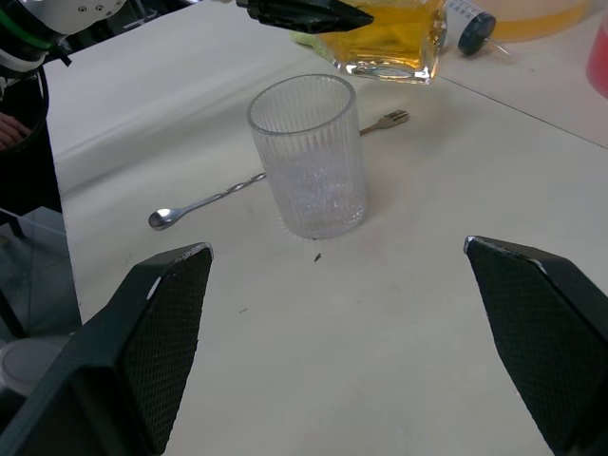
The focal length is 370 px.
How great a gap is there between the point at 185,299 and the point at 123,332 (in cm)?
2.3

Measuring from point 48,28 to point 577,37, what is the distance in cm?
50.0

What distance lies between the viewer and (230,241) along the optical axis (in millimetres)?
287

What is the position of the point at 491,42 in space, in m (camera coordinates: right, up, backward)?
(0.206, 0.202, -0.405)

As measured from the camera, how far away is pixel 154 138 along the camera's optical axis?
413 mm

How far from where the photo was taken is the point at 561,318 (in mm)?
66

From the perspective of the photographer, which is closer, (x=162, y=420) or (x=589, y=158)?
(x=162, y=420)

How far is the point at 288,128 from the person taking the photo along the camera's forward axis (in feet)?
0.865

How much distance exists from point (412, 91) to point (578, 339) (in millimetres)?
356

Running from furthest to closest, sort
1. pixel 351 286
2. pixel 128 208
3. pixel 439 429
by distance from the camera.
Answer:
pixel 128 208
pixel 351 286
pixel 439 429

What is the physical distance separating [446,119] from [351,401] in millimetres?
259

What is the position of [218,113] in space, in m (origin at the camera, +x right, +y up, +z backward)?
(-0.098, 0.128, -0.422)

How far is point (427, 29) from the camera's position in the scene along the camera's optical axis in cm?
32.5

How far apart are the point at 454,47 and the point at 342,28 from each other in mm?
164

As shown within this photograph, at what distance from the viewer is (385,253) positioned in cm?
25.4

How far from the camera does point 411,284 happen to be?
0.234m

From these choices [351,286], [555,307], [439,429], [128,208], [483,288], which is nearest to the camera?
[555,307]

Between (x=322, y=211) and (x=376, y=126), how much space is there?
13.5 cm

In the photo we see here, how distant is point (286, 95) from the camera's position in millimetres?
253

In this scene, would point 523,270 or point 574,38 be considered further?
point 574,38

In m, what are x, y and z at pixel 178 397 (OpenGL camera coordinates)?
(-0.026, -0.036, -0.078)

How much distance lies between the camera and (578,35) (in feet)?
1.270

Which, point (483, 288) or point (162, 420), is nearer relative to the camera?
point (162, 420)
